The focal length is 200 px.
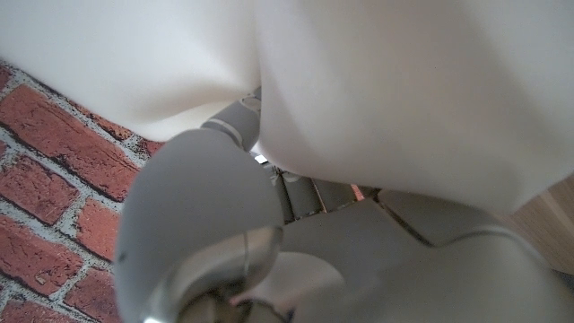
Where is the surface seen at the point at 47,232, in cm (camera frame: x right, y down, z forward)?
(-30.9, 8.0, 26.3)

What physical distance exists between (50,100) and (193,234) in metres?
0.370

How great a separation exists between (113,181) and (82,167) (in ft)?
0.130

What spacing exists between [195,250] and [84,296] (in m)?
0.372

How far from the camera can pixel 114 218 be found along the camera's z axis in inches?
11.12

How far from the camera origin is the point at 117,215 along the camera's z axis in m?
0.283

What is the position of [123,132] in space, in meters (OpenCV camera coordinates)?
(-0.227, -0.045, 0.285)

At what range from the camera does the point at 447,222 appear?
0.061 m

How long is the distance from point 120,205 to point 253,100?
0.290m

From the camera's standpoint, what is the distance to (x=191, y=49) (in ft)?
0.397

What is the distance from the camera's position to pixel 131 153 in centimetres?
28.8

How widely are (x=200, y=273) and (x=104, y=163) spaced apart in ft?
1.081

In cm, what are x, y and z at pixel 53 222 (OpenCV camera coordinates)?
(-30.3, 6.9, 26.5)

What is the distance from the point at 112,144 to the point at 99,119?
3.5cm

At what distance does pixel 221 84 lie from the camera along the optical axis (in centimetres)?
12.8

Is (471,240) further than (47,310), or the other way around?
(47,310)

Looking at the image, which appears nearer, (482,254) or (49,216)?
(482,254)

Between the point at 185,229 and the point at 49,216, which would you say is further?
the point at 49,216

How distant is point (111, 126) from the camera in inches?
11.08

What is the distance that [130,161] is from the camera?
11.32 inches

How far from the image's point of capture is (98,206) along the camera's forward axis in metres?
0.277
